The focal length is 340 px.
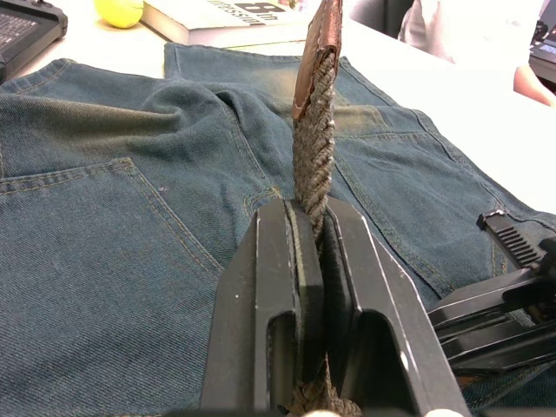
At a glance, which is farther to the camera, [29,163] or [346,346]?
[29,163]

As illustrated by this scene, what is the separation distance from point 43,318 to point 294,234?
160 mm

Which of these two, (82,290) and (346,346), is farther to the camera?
(82,290)

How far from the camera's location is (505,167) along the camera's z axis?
1.293 ft

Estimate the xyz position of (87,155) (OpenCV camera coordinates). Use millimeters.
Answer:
(-138, -37, 252)

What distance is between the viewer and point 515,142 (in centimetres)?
45.7

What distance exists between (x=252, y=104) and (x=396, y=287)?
0.993 ft

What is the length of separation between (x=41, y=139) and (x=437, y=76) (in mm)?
628

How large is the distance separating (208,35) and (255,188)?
1.014 ft

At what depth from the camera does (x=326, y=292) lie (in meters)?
0.066

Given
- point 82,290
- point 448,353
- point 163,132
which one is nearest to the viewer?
point 448,353

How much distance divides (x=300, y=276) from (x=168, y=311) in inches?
5.60

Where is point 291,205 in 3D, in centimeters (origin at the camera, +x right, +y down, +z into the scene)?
(0.4, 0.0, 8.2)

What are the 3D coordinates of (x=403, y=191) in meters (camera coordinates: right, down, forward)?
(0.115, -0.012, 0.309)

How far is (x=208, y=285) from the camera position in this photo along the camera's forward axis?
0.200m

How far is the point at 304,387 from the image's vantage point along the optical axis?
2.59 inches

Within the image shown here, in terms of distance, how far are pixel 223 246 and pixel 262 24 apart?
0.432 metres

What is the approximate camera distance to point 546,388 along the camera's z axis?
0.181 m

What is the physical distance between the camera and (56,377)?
0.149m

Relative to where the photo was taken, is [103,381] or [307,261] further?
[103,381]

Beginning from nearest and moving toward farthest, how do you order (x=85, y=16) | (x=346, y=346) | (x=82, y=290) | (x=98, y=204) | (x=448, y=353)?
(x=346, y=346) < (x=448, y=353) < (x=82, y=290) < (x=98, y=204) < (x=85, y=16)

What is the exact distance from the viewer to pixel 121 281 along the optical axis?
0.191 metres

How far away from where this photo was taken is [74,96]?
31.3 cm
